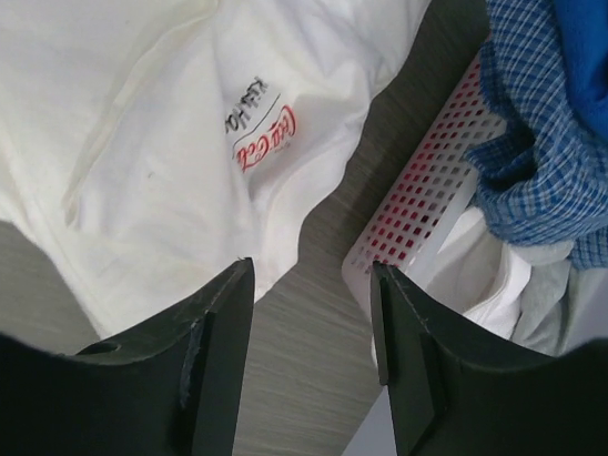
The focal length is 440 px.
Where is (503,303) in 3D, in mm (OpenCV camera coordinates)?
(165, 62, 352)

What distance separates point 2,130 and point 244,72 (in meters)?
0.14

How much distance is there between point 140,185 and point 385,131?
0.20 metres

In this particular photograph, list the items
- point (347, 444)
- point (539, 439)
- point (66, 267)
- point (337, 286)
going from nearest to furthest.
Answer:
1. point (539, 439)
2. point (66, 267)
3. point (337, 286)
4. point (347, 444)

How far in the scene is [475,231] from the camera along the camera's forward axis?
0.31 m

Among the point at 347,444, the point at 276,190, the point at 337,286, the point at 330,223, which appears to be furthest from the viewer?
the point at 347,444

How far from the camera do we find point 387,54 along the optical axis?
331mm

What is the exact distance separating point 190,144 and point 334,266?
16.9 centimetres

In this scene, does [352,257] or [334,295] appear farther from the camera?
[334,295]

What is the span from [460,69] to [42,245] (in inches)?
13.97

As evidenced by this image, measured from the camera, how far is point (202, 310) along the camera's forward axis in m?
0.10

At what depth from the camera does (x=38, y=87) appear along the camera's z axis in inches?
9.14

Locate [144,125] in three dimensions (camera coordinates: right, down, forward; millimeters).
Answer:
(-96, -62, 265)

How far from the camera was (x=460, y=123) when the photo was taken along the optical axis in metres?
0.34

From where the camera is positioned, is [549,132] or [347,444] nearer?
[549,132]

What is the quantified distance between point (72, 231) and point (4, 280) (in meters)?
0.05

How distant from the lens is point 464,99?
1.157 feet

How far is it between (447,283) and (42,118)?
0.920ft

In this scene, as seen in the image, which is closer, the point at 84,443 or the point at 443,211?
the point at 84,443

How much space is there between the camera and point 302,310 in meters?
0.38

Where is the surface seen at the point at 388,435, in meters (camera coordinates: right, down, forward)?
(0.098, 0.238, 0.497)

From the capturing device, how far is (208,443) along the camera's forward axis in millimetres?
91

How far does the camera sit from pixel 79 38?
9.24 inches
